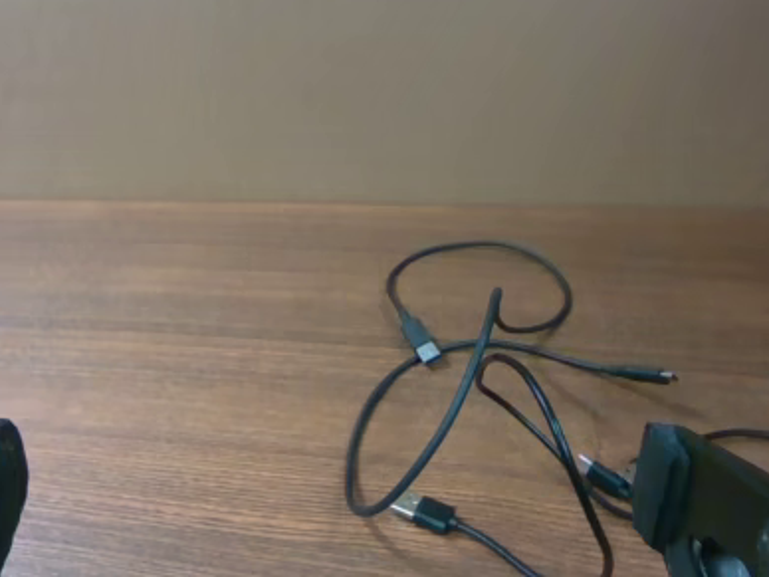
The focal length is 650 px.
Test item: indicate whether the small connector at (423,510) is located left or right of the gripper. Right
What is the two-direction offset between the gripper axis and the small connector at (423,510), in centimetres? Right: 4 centimetres, down: 18 centimetres
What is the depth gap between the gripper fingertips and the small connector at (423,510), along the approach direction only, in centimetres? 15 centimetres
